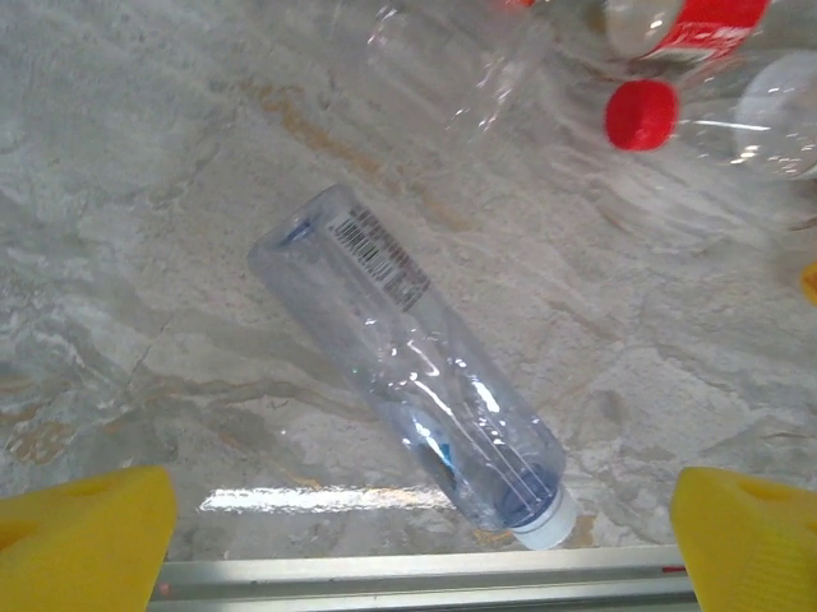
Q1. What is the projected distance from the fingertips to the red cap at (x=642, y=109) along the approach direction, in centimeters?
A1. 18 cm

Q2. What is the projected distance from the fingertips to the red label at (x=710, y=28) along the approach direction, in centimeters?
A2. 20 cm

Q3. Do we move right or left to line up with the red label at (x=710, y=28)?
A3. right

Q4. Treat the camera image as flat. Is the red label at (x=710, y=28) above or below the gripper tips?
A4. above

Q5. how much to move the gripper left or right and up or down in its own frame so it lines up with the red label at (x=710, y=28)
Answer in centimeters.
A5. right: 13 cm and up: 9 cm

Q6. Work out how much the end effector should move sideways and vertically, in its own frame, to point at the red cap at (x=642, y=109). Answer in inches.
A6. right: 4 in and up: 2 in

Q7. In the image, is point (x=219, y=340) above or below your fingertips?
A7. above

